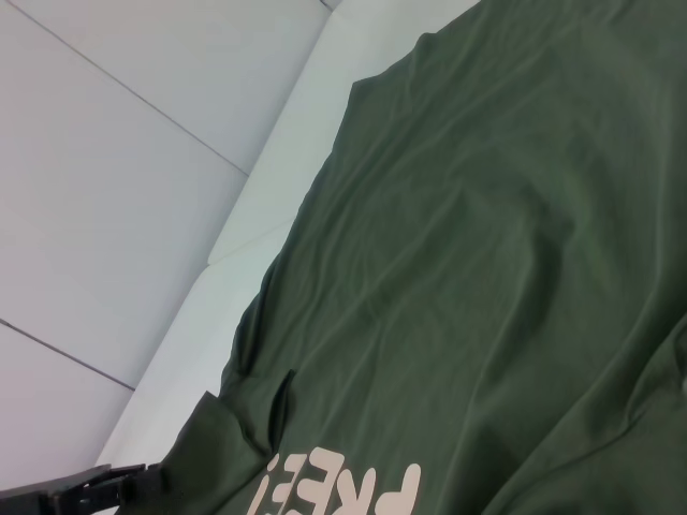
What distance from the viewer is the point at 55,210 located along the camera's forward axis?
902 millimetres

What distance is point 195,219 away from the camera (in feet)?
3.340

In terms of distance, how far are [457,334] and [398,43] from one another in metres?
0.502

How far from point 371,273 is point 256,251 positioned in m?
0.333

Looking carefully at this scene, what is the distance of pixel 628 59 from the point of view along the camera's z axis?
387 mm

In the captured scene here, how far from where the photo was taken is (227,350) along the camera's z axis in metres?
0.692

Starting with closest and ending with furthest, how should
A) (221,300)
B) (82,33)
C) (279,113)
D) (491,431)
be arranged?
(491,431) → (221,300) → (82,33) → (279,113)

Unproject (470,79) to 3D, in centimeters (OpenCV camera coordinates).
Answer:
(10.1, -15.2, 54.6)

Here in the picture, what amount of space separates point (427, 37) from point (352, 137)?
12.9 centimetres

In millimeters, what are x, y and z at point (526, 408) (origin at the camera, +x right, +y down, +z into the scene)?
(78, 65, 290)

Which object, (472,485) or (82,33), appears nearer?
(472,485)

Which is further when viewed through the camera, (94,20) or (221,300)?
(94,20)

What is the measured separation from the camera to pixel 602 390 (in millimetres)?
258

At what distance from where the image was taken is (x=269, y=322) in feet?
2.003

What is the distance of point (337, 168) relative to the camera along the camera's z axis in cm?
69.4

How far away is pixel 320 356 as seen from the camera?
1.603ft

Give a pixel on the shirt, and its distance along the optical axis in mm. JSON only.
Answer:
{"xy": [505, 268], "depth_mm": 366}

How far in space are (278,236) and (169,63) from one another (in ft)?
1.420
